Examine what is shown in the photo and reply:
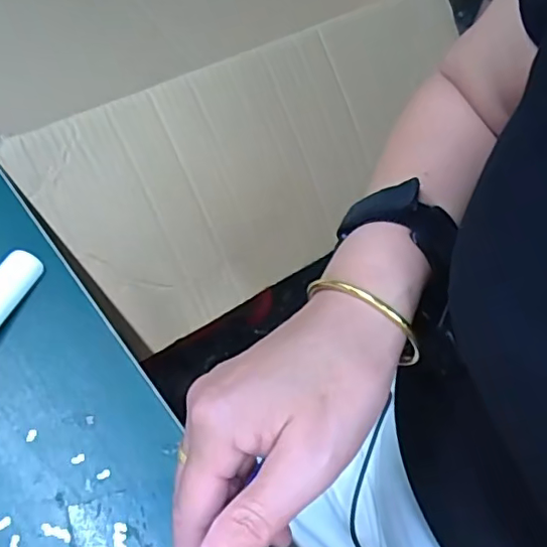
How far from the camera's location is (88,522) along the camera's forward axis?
0.299 metres

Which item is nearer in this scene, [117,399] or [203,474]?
[203,474]

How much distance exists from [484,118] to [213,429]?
23.6 cm

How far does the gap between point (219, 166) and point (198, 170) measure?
20 mm

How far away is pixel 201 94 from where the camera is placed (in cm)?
48.9

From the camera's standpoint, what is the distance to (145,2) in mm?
749

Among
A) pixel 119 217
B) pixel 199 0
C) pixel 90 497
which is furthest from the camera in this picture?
pixel 199 0

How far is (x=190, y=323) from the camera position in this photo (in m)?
0.509

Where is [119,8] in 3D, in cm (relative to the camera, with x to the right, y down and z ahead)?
(-21.2, -36.4, 75.1)

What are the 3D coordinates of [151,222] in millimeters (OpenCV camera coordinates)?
(-104, -44, 480)

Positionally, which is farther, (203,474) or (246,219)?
(246,219)

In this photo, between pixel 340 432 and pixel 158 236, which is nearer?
pixel 340 432

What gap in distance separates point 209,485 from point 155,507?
85mm

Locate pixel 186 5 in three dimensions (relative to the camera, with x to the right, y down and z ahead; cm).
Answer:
(-12.1, -37.5, 76.5)

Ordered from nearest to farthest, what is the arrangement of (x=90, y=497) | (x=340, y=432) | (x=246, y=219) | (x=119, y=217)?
(x=340, y=432), (x=90, y=497), (x=119, y=217), (x=246, y=219)

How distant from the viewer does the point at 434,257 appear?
0.286 metres

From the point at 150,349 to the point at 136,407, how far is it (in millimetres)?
171

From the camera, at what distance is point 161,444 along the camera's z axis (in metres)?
0.319

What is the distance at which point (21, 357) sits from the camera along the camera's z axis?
13.36 inches

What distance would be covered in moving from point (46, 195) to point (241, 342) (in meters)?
0.213

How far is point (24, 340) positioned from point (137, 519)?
12.6 cm

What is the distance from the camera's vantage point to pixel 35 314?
0.352 m

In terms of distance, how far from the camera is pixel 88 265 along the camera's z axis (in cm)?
46.1
